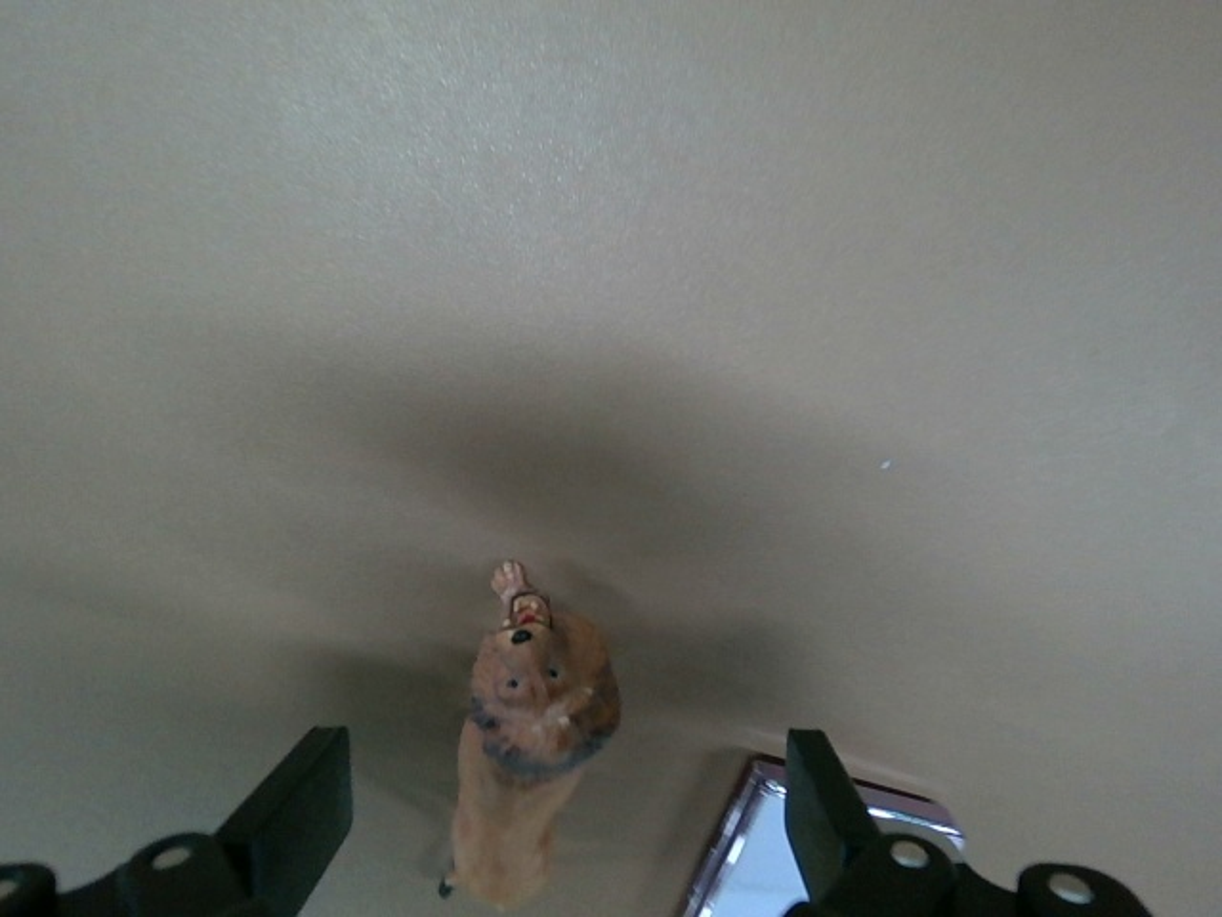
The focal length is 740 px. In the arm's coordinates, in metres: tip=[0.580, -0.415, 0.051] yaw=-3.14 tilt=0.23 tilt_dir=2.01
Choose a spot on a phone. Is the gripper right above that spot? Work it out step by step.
Phone: at (758, 866)
Spot straight below the gripper: (570, 746)
Error right in the image ≈ 0.059 m
Error up in the image ≈ -0.086 m
Image right, in the arm's axes = (cos(yaw), sin(yaw)) = (cos(-3.14), sin(-3.14)) = (-1.000, -0.002)
Image up, in the arm's axes = (-sin(yaw), cos(yaw)) = (0.002, -1.000)
Move = error right × image right + error up × image up = 0.059 × (-1.000, -0.002) + (-0.086) × (0.002, -1.000) = (-0.059, 0.086) m
Goal = tip + move = (0.580, -0.415) + (-0.059, 0.086) = (0.521, -0.329) m
Length of the move = √((-0.059)² + 0.086²) = 0.104 m
Lined up (within 0.02 m)? 0.104 ≥ 0.02, so no
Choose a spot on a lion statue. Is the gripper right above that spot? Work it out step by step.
Lion statue: at (531, 746)
Spot straight below the gripper: (570, 746)
Error right in the image ≈ -0.008 m
Error up in the image ≈ 0.007 m
Image right, in the arm's axes = (cos(yaw), sin(yaw)) = (cos(-3.14), sin(-3.14)) = (-1.000, -0.002)
Image up, in the arm's axes = (-sin(yaw), cos(yaw)) = (0.002, -1.000)
Move = error right × image right + error up × image up = -0.008 × (-1.000, -0.002) + 0.007 × (0.002, -1.000) = (0.008, -0.007) m
Goal = tip + move = (0.580, -0.415) + (0.008, -0.007) = (0.588, -0.422) m
Length of the move = √(0.008² + (-0.007)²) = 0.011 m
Lined up (within 0.02 m)? 0.011 < 0.02, so yes
